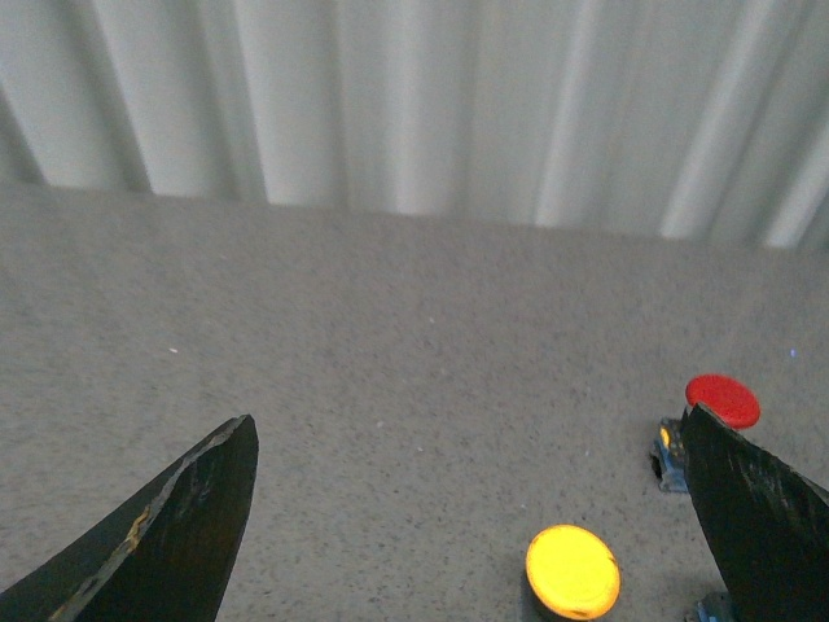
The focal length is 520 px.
Q1. If the red cap at (727, 395) were picked up and set down at the yellow button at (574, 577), which way would it have moved across the image: left or right?
A1. left

Q2. If the yellow button were slid to the red cap at (727, 395), which way would it move in the image, down or up?
A2. up

